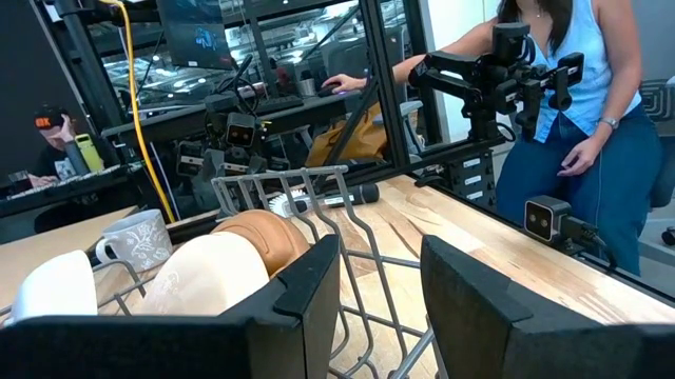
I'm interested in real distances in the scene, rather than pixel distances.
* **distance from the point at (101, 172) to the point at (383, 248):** 2191 mm
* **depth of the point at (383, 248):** 496 mm
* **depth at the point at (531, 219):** 399 mm
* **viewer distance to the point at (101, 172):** 2063 mm
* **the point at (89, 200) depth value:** 2102 mm
